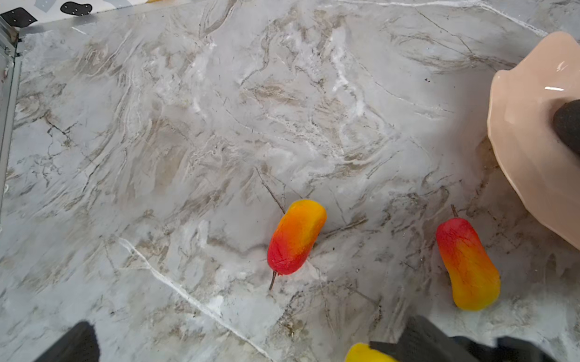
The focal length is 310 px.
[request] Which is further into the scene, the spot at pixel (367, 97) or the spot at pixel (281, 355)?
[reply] the spot at pixel (367, 97)
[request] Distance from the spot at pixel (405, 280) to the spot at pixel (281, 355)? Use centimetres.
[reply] 15cm
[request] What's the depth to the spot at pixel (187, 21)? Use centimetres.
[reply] 46cm
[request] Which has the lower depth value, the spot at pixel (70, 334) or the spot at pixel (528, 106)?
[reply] the spot at pixel (70, 334)
